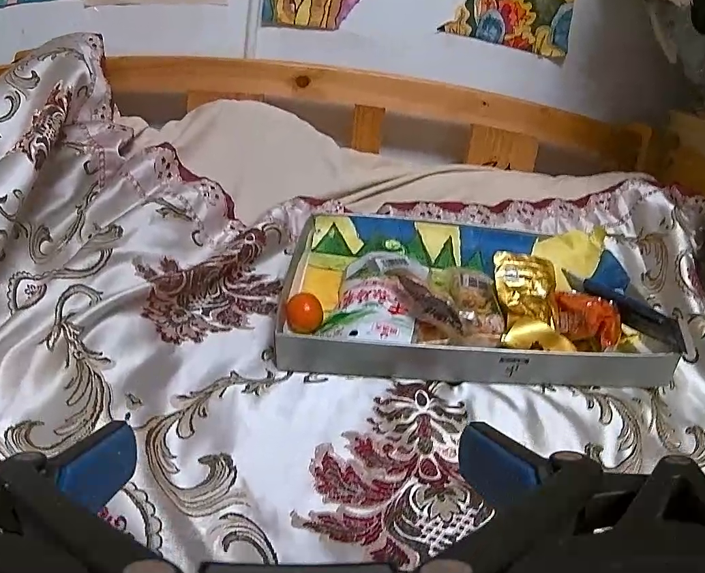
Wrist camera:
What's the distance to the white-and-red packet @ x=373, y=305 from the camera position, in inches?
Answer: 16.3 in.
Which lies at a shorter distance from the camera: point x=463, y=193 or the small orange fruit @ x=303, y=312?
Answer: The small orange fruit @ x=303, y=312.
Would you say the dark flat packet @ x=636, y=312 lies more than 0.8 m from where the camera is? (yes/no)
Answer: No.
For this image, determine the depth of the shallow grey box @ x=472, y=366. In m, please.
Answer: 0.373 m.
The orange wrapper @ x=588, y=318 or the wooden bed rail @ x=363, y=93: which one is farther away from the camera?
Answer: The wooden bed rail.
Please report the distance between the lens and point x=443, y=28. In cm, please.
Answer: 74.8 cm.
